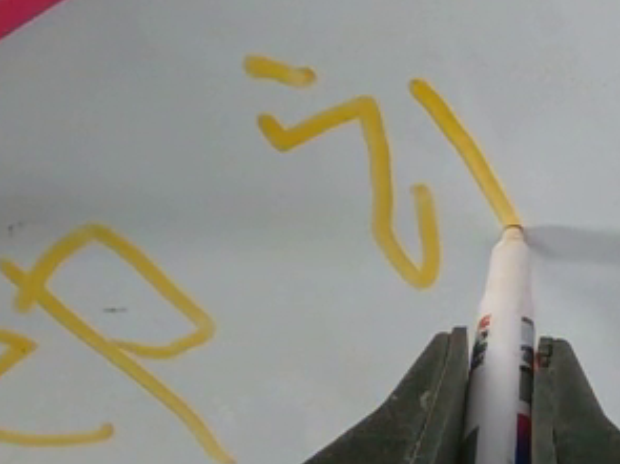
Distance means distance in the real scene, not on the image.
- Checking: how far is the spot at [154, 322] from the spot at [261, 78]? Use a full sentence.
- Between the spot at [154, 322] and the spot at [261, 78], the distance is 60 mm.
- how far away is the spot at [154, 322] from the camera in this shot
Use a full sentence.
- In this image, the depth of the spot at [154, 322] is roughly 202 mm.
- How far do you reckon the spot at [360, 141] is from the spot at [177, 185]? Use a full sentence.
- distance from the spot at [360, 141] to the spot at [177, 185] is roughly 36 mm
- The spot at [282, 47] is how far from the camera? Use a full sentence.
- The camera sees the spot at [282, 47] at a depth of 166 mm.
